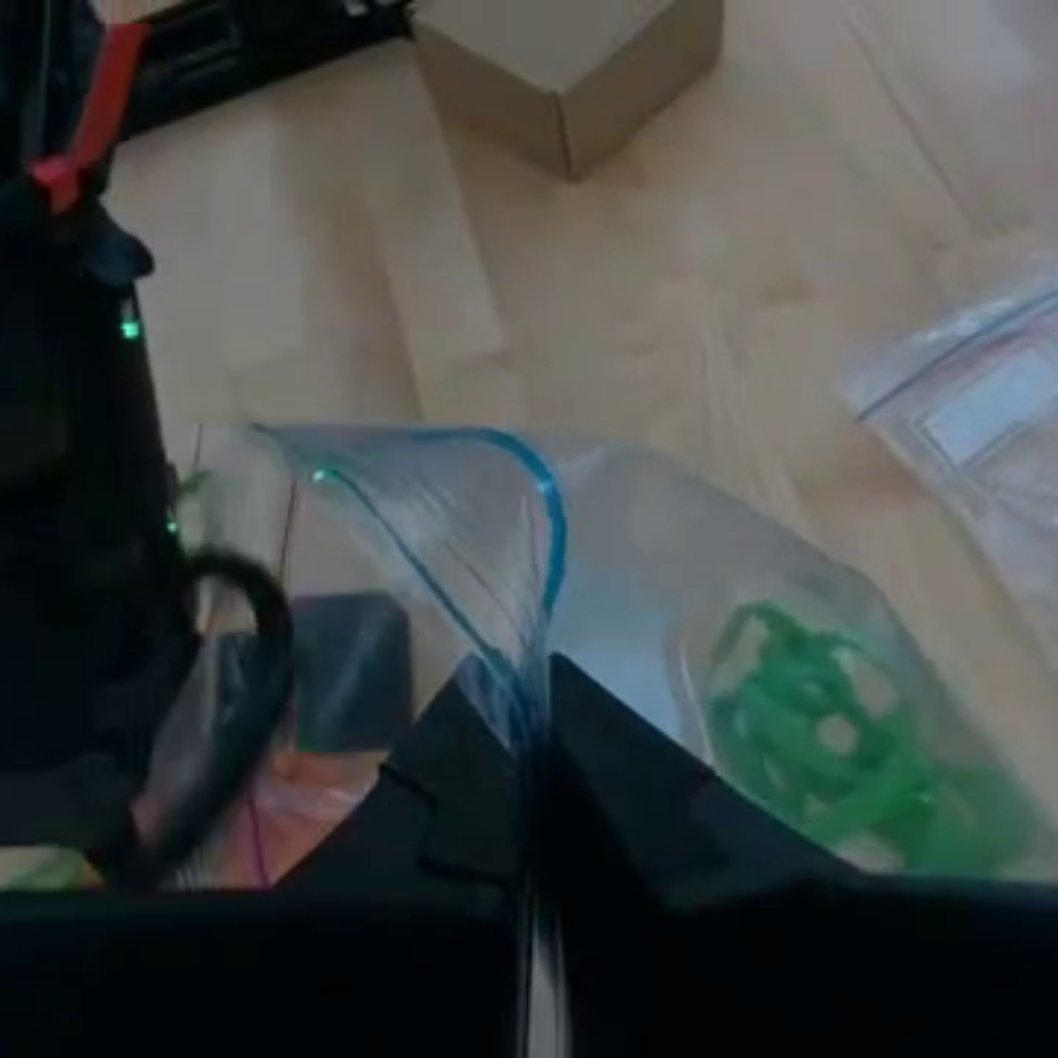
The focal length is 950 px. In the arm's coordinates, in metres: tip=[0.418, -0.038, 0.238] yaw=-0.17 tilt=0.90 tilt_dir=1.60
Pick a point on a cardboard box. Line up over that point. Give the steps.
Cardboard box: at (559, 72)
Going straight down, the gripper lands at: (626, 937)
Error right in the image: about 0.011 m, ignoring height (the point only appears left of the landing spot because of the viewpoint)
Error up in the image: about 0.340 m
Image right, in the arm's axes = (cos(yaw), sin(yaw)) = (cos(-0.17), sin(-0.17)) = (0.986, -0.169)
Image up, in the arm's axes = (-sin(yaw), cos(yaw)) = (0.169, 0.986)
Move = error right * image right + error up * image up = 0.011 * (0.986, -0.169) + 0.340 * (0.169, 0.986) = (0.068, 0.333) m
Goal = tip + move = (0.418, -0.038) + (0.068, 0.333) = (0.486, 0.295) m
Length of the move = sqrt(0.068^2 + 0.333^2) = 0.340 m
Lined up before moving (within 0.02 m)? 0.340 >= 0.02, so no
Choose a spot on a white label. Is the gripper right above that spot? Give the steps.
White label: at (1003, 401)
Going straight down, the gripper lands at: (626, 937)
Error right in the image: about 0.156 m
Error up in the image: about 0.177 m
Image right, in the arm's axes = (cos(yaw), sin(yaw)) = (cos(-0.17), sin(-0.17)) = (0.986, -0.169)
Image up, in the arm's axes = (-sin(yaw), cos(yaw)) = (0.169, 0.986)
Move = error right * image right + error up * image up = 0.156 * (0.986, -0.169) + 0.177 * (0.169, 0.986) = (0.184, 0.148) m
Goal = tip + move = (0.418, -0.038) + (0.184, 0.148) = (0.602, 0.110) m
Length of the move = sqrt(0.184^2 + 0.148^2) = 0.236 m
Lined up (within 0.02 m)? 0.236 >= 0.02, so no
